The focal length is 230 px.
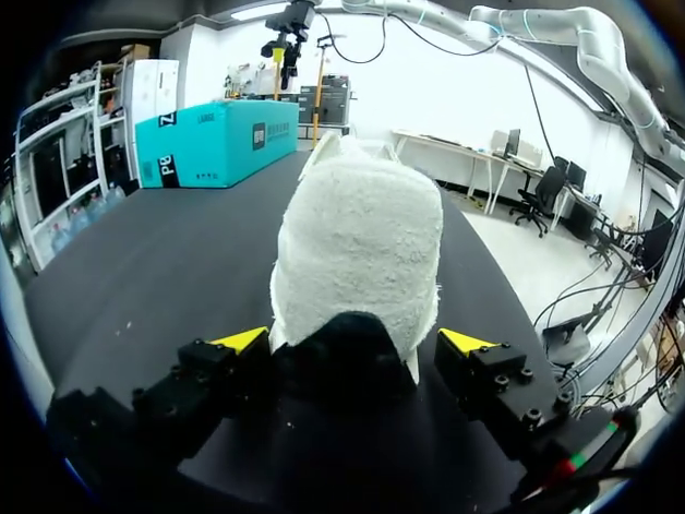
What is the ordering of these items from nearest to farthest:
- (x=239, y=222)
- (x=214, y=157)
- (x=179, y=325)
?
1. (x=179, y=325)
2. (x=239, y=222)
3. (x=214, y=157)

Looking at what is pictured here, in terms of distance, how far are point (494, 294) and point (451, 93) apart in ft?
10.776

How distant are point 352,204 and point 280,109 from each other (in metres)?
0.569

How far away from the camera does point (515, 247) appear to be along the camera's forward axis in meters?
1.915

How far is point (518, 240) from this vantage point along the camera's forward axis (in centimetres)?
204.2

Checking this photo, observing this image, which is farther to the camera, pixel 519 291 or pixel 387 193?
pixel 519 291

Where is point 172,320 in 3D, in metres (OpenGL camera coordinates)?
(-0.129, -0.049, -0.135)

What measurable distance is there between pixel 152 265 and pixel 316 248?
0.223m

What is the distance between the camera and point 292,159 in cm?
55.0

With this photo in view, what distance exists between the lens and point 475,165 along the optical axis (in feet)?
8.993

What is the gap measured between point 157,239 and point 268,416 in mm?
248

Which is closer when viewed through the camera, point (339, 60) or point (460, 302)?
point (460, 302)

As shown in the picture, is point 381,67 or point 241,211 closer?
point 241,211

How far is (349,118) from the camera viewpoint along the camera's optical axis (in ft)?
8.720

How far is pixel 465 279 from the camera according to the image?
0.204m

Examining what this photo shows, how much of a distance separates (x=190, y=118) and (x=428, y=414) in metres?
0.488

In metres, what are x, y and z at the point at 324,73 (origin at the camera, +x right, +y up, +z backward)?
(-0.257, 2.373, -2.281)

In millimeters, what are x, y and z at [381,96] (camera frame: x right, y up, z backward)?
(487, 2078, -2426)

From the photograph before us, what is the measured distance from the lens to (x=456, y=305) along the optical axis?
0.175 metres

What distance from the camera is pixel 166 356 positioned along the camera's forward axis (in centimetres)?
11.0

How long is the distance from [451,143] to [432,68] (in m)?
1.153

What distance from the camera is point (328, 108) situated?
2323 millimetres

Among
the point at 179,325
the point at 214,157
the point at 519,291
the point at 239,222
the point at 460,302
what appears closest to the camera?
the point at 179,325
